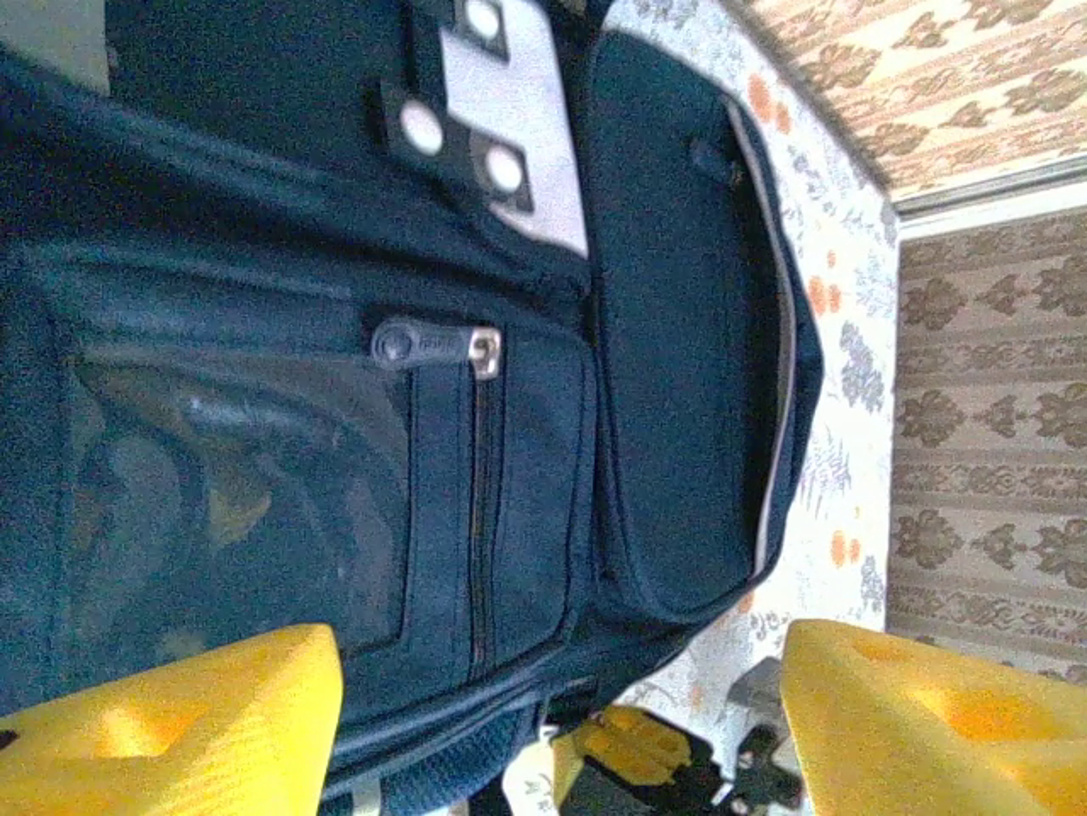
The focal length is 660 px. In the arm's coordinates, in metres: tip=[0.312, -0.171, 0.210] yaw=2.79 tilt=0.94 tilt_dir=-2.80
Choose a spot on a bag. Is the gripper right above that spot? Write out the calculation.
Bag: at (337, 369)
Spot straight below the gripper: (283, 582)
Error right in the image ≈ 0.012 m
Error up in the image ≈ 0.052 m
Image right, in the arm's axes = (cos(yaw), sin(yaw)) = (cos(2.79), sin(2.79)) = (-0.939, 0.344)
Image up, in the arm's axes = (-sin(yaw), cos(yaw)) = (-0.344, -0.939)
Move = error right * image right + error up * image up = 0.012 * (-0.939, 0.344) + 0.052 * (-0.344, -0.939) = (-0.029, -0.045) m
Target = tip + move = (0.312, -0.171) + (-0.029, -0.045) = (0.283, -0.216) m
Distance to move = sqrt((-0.029)^2 + (-0.045)^2) = 0.054 m
Lined up (within 0.02 m)? 0.054 >= 0.02, so no
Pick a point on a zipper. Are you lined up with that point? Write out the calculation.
Zipper: at (405, 344)
Spot straight below the gripper: (283, 582)
Error right in the image ≈ 0.028 m
Error up in the image ≈ 0.059 m
Image right, in the arm's axes = (cos(yaw), sin(yaw)) = (cos(2.79), sin(2.79)) = (-0.939, 0.344)
Image up, in the arm's axes = (-sin(yaw), cos(yaw)) = (-0.344, -0.939)
Move = error right * image right + error up * image up = 0.028 * (-0.939, 0.344) + 0.059 * (-0.344, -0.939) = (-0.047, -0.046) m
Target = tip + move = (0.312, -0.171) + (-0.047, -0.046) = (0.265, -0.217) m
Distance to move = sqrt((-0.047)^2 + (-0.046)^2) = 0.066 m
Lined up (within 0.02 m)? 0.066 >= 0.02, so no
